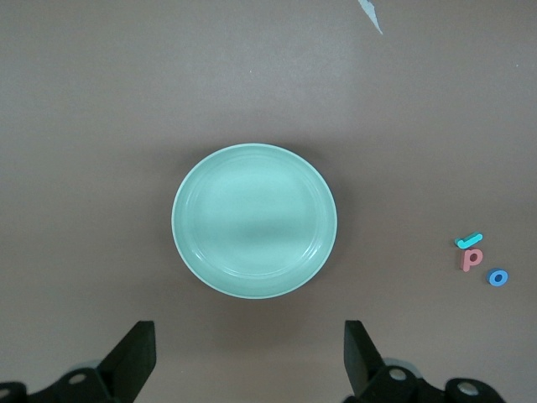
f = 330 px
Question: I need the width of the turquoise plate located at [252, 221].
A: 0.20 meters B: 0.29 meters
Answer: A

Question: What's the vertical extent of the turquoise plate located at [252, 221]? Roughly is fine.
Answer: 0.02 meters.

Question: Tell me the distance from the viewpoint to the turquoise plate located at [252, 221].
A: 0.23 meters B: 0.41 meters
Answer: B

